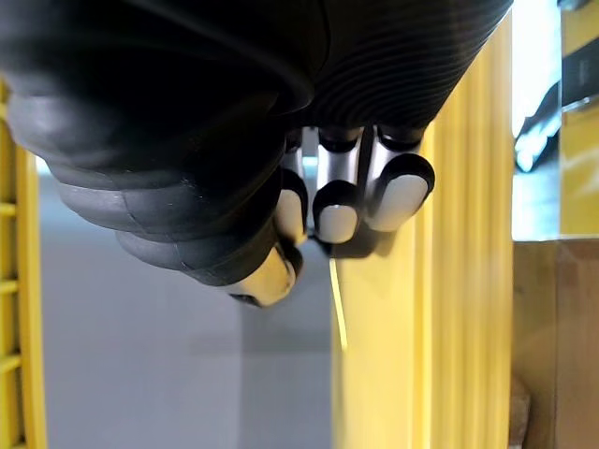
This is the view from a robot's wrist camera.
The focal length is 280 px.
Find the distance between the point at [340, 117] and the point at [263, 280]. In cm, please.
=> About 5.8 cm.
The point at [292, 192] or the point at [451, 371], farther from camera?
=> The point at [451, 371].
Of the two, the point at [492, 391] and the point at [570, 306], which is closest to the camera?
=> The point at [492, 391].
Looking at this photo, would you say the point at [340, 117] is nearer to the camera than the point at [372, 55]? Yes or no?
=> No.
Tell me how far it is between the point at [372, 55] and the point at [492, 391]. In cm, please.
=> About 23.1 cm.
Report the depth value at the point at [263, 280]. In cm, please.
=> About 9.8 cm.
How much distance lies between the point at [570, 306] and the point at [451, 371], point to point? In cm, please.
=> About 28.0 cm.
